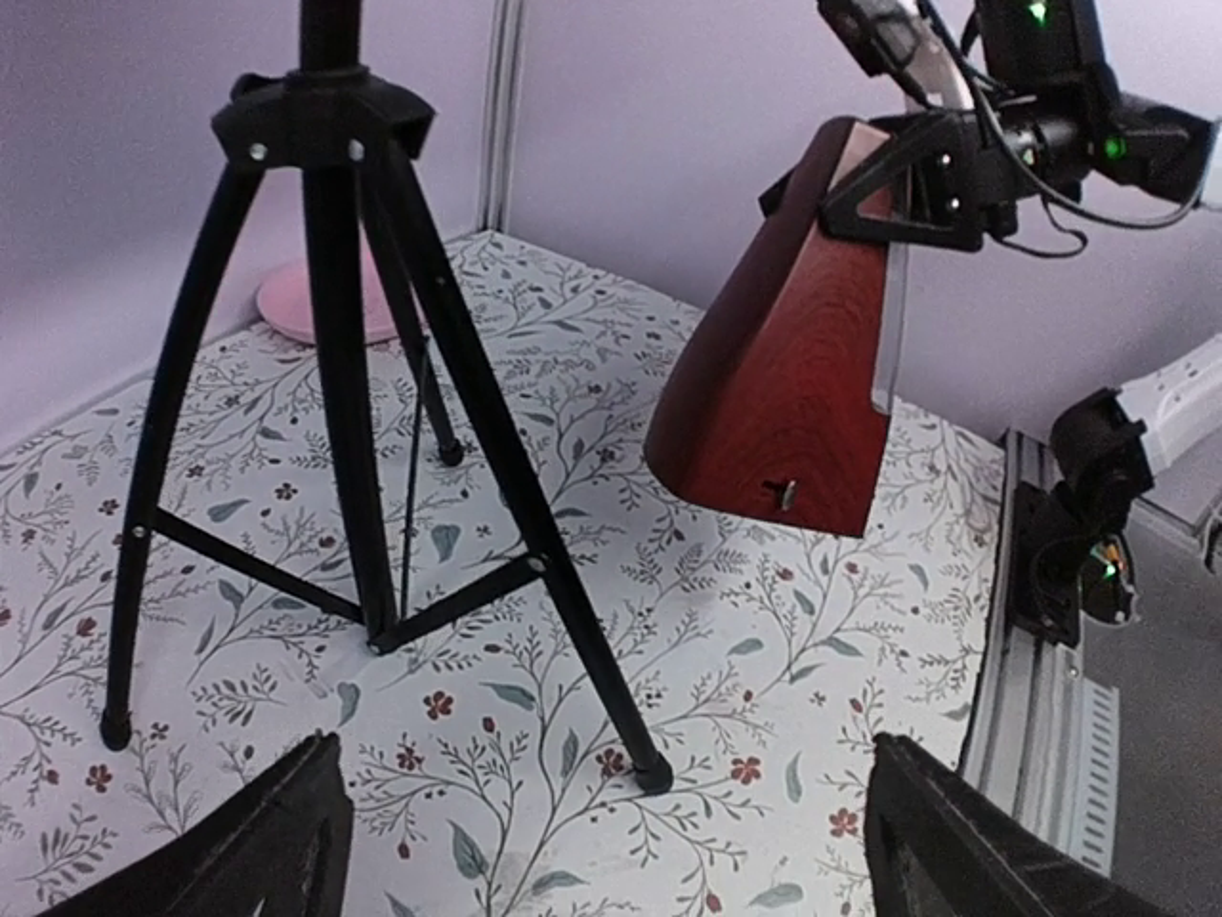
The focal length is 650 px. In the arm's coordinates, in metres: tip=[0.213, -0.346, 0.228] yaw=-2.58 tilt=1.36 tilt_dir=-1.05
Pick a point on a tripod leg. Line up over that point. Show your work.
Tripod leg: pixel (239, 186)
Going straight down, the gripper lands: below the image
Error right in the image ≈ -0.119 m
Error up in the image ≈ 0.136 m
Image right, in the arm's axes = (cos(yaw), sin(yaw)) = (cos(-2.58), sin(-2.58)) = (-0.846, -0.533)
Image up, in the arm's axes = (-sin(yaw), cos(yaw)) = (0.533, -0.846)
Move = error right × image right + error up × image up = -0.119 × (-0.846, -0.533) + 0.136 × (0.533, -0.846) = (0.173, -0.052) m
Goal = tip + move = (0.213, -0.346) + (0.173, -0.052) = (0.386, -0.398) m
Length of the move = √(0.173² + (-0.052)²) = 0.181 m
Lined up before the move (within 0.02 m)? 0.181 ≥ 0.02, so no
